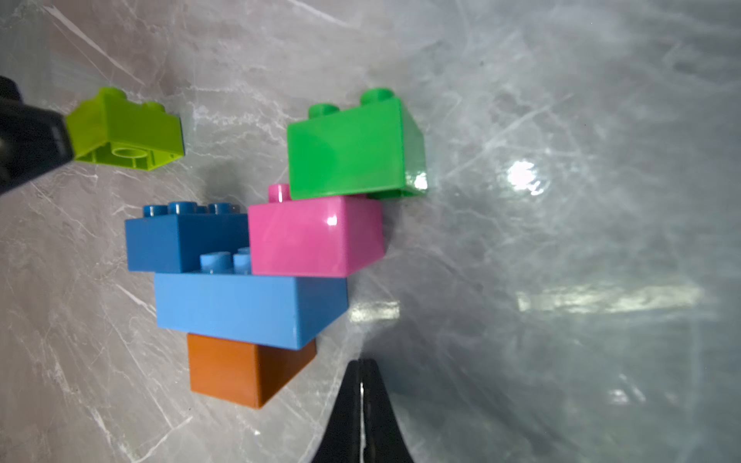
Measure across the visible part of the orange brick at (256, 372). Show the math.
Physical span ~ 3.6 cm
Endpoints: (189, 369), (295, 375)
Span in pixels = sqrt((295 - 189)**2 + (375 - 369)**2) = 106 px
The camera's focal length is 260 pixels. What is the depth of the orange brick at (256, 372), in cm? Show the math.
Distance from the camera = focal length * physical span / span in pixels = 260 * 3.6 / 106 = 8.8 cm
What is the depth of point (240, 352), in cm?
8.1
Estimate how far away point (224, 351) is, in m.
0.083
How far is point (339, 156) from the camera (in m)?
0.066
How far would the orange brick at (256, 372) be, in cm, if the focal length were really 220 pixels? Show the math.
Distance from the camera = focal length * physical span / span in pixels = 220 * 3.6 / 106 = 7.5 cm
